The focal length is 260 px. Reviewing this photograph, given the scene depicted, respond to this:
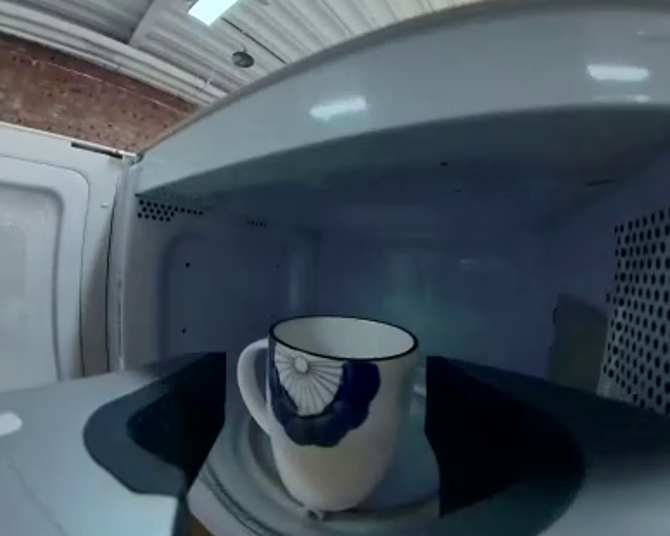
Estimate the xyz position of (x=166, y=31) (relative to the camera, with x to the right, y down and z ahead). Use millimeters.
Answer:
(-1548, -2119, 1546)

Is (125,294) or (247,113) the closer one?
(247,113)

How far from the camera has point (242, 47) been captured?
6.226ft

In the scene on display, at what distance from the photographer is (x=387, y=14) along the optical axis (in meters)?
1.508

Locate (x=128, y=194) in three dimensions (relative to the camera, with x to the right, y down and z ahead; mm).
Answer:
(-160, -53, 163)

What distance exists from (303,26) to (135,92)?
68.54 inches

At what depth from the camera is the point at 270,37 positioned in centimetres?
179.0

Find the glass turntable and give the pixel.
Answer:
(287,516)

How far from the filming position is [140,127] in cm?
194.4

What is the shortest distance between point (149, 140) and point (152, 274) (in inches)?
110.12

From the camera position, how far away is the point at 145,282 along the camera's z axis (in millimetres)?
184

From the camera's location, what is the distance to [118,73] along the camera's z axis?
160.4 centimetres

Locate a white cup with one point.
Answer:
(328, 405)

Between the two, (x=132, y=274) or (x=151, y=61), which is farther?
(x=151, y=61)

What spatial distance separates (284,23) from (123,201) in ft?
8.222

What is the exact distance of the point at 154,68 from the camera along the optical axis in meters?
1.627

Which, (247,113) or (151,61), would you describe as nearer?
(247,113)

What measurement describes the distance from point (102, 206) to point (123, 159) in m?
0.040

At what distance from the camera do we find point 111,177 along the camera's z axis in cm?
15.3
